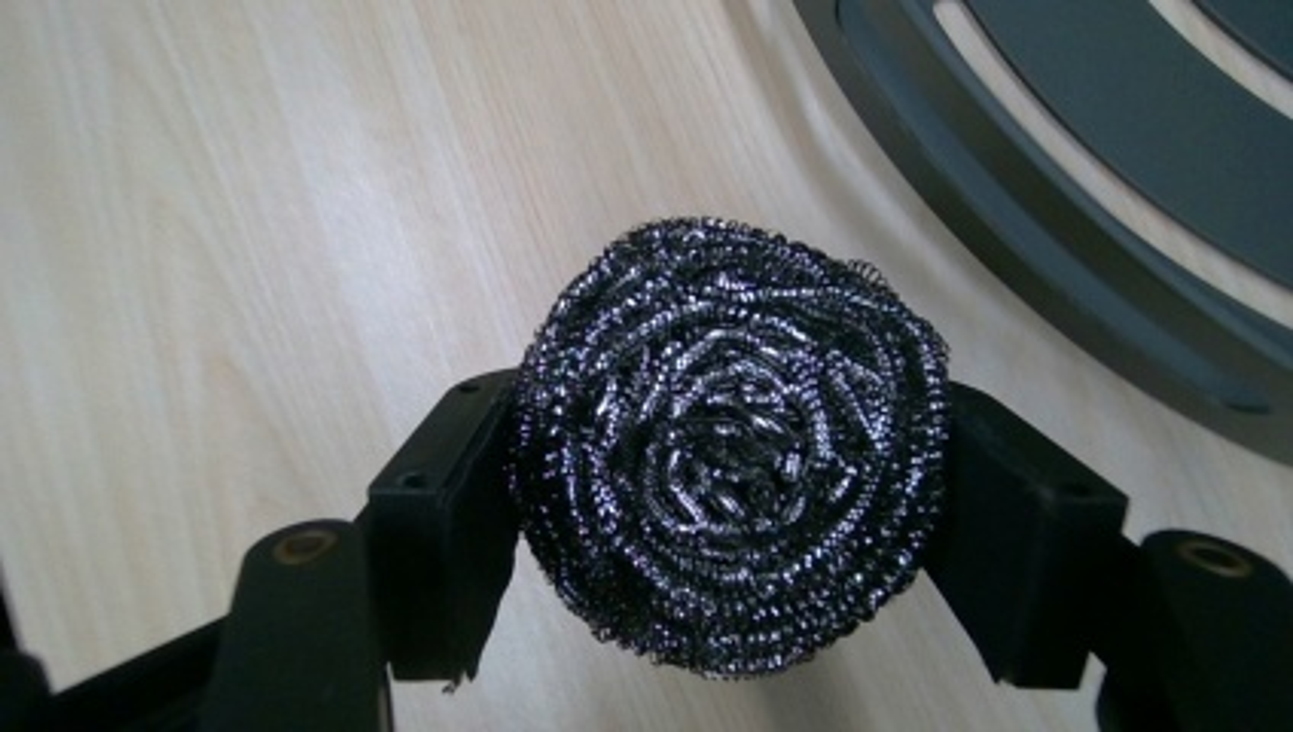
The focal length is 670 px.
> What's the depth to the round steel-wool scouring ball?
About 6.6 cm.
> What's the round steel-wool scouring ball's width?
Looks like 4.8 cm.
